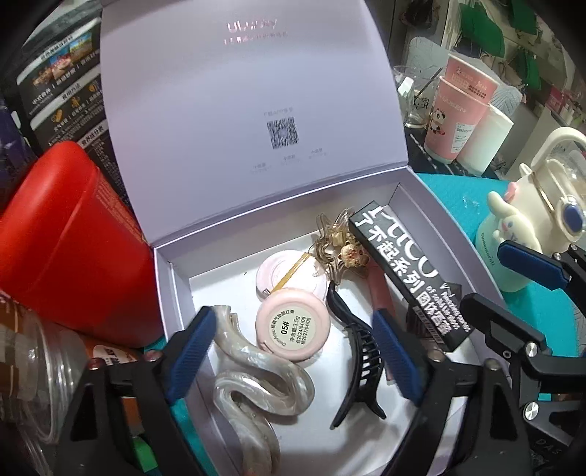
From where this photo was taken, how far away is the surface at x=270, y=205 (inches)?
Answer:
5.9 in
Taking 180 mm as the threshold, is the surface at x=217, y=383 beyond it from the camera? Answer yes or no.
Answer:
no
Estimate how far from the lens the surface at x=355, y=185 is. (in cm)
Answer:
17.0 cm
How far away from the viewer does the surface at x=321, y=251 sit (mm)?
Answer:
170 mm
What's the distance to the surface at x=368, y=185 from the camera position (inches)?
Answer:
7.0 in
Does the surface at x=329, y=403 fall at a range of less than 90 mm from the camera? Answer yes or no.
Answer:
no
